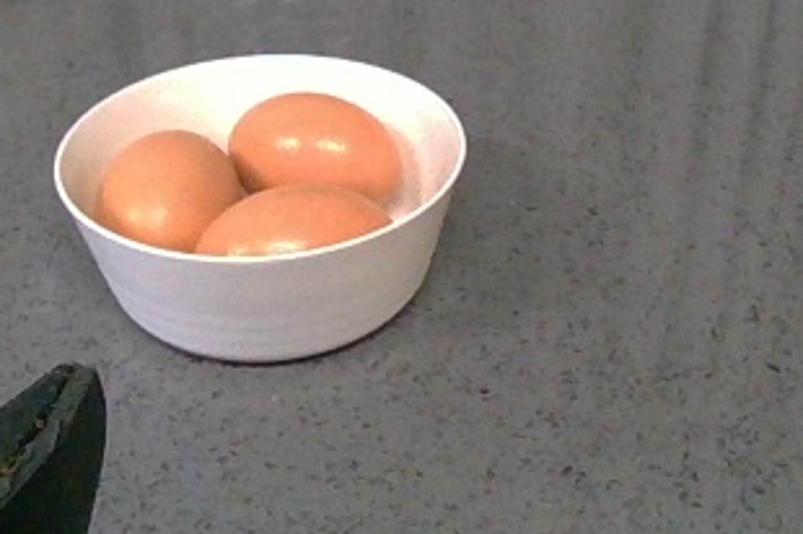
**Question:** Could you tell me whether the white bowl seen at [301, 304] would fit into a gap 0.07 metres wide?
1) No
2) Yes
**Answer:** 1

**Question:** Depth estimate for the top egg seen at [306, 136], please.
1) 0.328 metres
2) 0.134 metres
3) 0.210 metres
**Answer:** 1

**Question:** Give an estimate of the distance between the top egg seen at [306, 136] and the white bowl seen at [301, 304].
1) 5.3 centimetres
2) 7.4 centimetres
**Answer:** 2

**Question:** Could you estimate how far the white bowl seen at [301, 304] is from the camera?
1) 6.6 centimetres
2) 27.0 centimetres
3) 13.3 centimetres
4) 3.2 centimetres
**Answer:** 2

